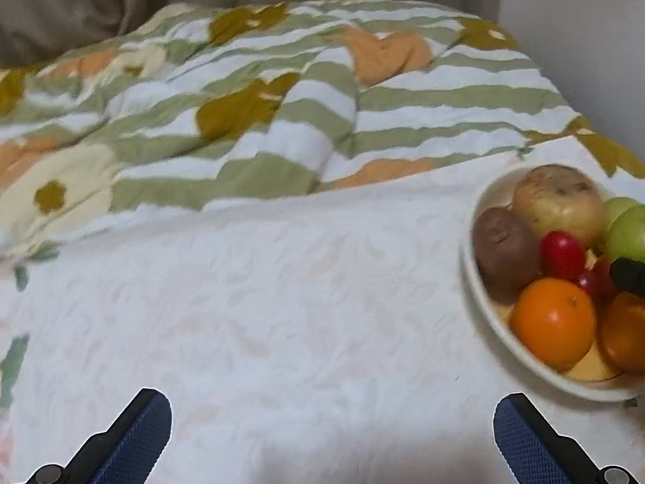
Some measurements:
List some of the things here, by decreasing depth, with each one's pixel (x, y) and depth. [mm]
1. brown round fruit: [552, 197], 224 mm
2. small red fruit: [587, 280], 221 mm
3. small red fruit: [607, 290], 218 mm
4. brown round fruit: [507, 254], 212 mm
5. small red fruit: [563, 257], 207 mm
6. orange fruit: [555, 319], 196 mm

